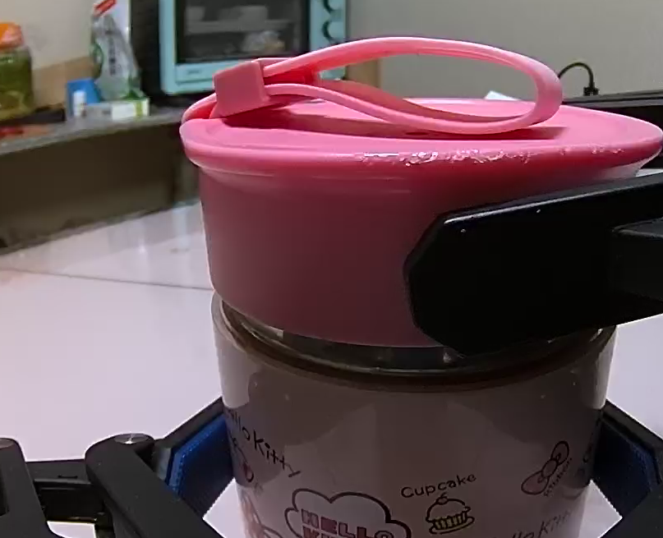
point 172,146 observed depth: 1319 mm
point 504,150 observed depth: 79 mm
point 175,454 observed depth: 104 mm
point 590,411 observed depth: 97 mm
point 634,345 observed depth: 311 mm
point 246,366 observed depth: 98 mm
